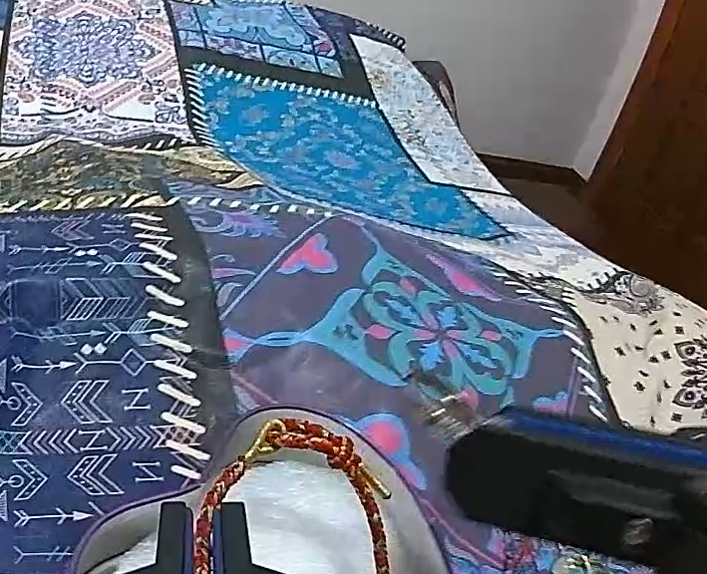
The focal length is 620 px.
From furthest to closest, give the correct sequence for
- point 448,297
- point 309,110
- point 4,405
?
point 309,110
point 448,297
point 4,405

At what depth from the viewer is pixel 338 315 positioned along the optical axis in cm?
23.8

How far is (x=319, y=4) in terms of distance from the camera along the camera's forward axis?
144.2cm

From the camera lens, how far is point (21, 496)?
147mm

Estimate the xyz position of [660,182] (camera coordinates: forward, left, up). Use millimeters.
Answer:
(1910, -1073, 379)

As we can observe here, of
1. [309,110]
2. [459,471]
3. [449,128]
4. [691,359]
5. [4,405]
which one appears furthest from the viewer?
[449,128]

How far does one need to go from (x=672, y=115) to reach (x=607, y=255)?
54.9cm

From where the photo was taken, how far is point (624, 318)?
0.370 m

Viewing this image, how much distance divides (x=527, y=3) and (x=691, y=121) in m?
0.658

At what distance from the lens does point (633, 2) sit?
1.865m

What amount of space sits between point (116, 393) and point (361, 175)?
0.394 meters

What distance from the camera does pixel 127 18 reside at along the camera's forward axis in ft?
1.852

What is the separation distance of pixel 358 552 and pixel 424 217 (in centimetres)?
35.9

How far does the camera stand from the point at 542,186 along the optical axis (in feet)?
7.143

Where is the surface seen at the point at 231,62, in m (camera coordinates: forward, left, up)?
(0.592, 0.114, 0.233)

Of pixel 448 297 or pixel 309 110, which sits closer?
pixel 448 297

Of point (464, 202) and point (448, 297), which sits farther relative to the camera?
point (464, 202)

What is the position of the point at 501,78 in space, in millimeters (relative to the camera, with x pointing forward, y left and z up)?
(1858, -495, 667)

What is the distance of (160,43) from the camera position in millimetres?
561

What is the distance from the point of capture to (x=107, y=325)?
200mm

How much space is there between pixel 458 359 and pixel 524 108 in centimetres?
193.4

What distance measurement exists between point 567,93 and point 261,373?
2.115 metres

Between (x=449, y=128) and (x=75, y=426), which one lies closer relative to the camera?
(x=75, y=426)
